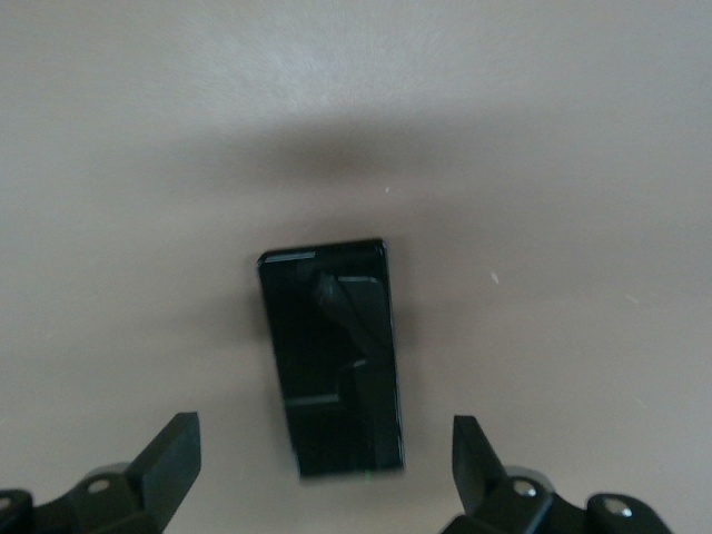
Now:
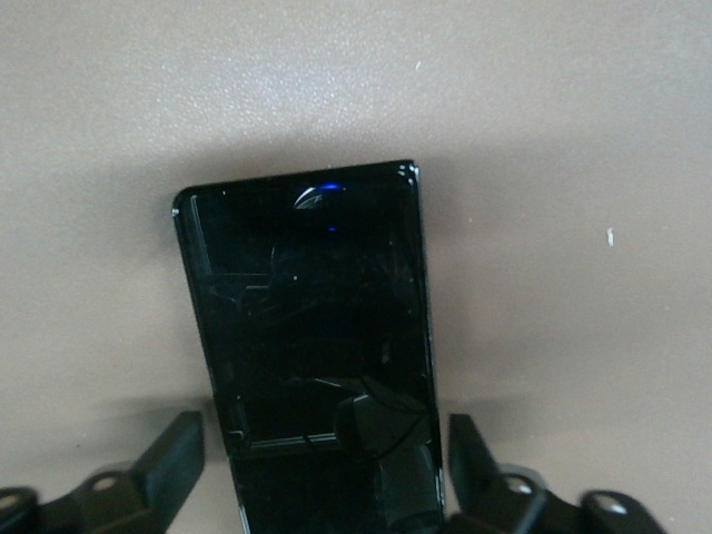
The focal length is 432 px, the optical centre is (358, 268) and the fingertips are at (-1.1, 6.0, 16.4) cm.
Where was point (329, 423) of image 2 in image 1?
[332, 385]
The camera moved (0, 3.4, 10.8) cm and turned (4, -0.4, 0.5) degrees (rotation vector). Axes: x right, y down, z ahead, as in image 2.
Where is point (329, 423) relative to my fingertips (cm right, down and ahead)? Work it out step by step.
In image 1: (332, 385)
Lens distortion: small, but there's too little parallax to triangulate reliably
Depth ≈ 13.6 cm
Right of the camera = (x - centre x) × depth / focal length = (329 - 358) × 13.6 / 432 = -0.9 cm
Down from the camera = (y - centre y) × depth / focal length = (423 - 268) × 13.6 / 432 = 4.9 cm
Offset = (right, down, depth) - fingertips = (-0.9, 4.9, 13.6) - (-1.1, 6.0, 16.4) = (0.2, -1.1, -2.8) cm
Would the fingertips close on that exact spot? maybe
